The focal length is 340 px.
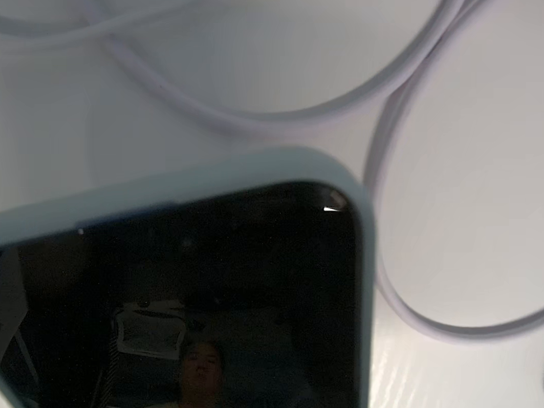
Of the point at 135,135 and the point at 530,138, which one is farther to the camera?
the point at 530,138

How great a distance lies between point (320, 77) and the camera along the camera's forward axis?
0.10 metres

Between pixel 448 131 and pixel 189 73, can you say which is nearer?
pixel 189 73

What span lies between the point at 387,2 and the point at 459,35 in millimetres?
23

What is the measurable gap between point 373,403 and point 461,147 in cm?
9.0

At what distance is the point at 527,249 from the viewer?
0.13 m

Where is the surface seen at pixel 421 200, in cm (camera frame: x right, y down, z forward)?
(4.6, 0.0, 11.7)

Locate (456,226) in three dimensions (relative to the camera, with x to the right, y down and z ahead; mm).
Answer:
(59, 8, 122)

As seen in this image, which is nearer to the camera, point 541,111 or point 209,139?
point 209,139

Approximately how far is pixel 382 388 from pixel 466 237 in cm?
5.9

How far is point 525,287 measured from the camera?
0.13 m

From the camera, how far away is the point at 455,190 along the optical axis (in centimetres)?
11.9

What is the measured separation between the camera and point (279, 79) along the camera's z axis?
98 mm

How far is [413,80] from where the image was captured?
10.8 centimetres

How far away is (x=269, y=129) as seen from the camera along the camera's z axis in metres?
0.10

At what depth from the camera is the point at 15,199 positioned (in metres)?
0.09

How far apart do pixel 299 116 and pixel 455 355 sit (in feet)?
0.34

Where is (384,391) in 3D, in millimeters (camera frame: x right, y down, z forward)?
(42, 67, 131)

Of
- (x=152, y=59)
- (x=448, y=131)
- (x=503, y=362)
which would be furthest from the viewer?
(x=503, y=362)

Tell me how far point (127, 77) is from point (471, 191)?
4.26 inches

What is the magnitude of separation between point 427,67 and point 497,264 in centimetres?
6.8

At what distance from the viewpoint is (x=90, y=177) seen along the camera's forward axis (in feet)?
0.29

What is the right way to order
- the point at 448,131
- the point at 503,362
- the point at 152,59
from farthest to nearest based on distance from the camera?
the point at 503,362
the point at 448,131
the point at 152,59
